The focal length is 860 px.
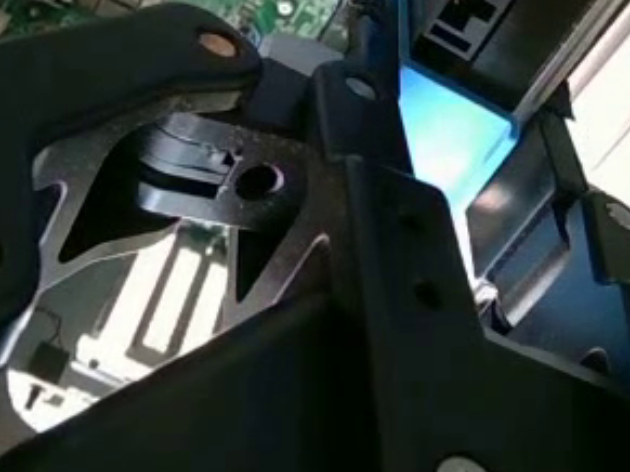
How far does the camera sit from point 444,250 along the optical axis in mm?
89

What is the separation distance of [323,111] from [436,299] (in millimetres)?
36

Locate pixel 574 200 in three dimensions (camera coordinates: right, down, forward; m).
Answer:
(0.039, -0.005, 0.127)

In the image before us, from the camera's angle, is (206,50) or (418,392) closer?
(418,392)

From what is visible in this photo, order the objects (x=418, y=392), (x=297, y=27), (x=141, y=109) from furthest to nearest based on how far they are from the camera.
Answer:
(x=297, y=27), (x=141, y=109), (x=418, y=392)

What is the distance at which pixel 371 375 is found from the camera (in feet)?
0.234

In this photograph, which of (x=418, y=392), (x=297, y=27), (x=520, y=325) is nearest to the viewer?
(x=418, y=392)

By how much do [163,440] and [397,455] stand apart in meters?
0.017

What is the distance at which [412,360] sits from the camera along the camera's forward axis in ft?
0.243

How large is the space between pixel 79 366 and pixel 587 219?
1.222 feet

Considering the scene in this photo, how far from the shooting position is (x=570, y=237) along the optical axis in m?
0.122

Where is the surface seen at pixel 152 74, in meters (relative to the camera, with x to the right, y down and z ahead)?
(-0.018, -0.018, 0.097)

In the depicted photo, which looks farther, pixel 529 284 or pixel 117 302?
pixel 117 302

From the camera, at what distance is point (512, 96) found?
139mm

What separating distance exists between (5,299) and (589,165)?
0.480 m

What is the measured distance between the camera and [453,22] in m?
0.135

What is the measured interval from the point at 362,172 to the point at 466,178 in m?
0.053

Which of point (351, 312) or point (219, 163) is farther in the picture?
point (219, 163)

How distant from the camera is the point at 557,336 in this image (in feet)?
0.375

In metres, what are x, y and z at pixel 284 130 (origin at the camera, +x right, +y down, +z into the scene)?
(-0.004, -0.014, 0.110)

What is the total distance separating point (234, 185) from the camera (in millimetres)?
112

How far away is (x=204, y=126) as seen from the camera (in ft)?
0.344
